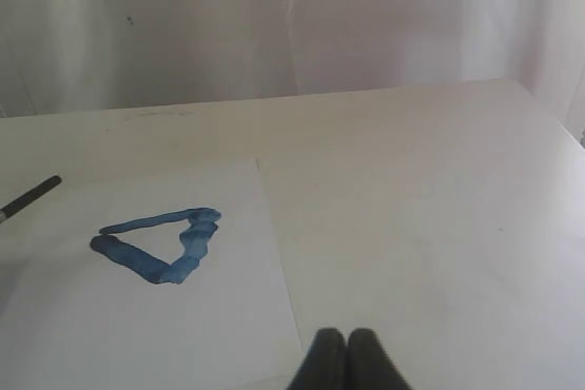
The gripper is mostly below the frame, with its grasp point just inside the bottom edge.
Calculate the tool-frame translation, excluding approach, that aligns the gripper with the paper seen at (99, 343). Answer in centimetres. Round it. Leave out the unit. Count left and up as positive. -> (+16, -12)
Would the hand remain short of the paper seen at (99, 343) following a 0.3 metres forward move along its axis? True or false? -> False
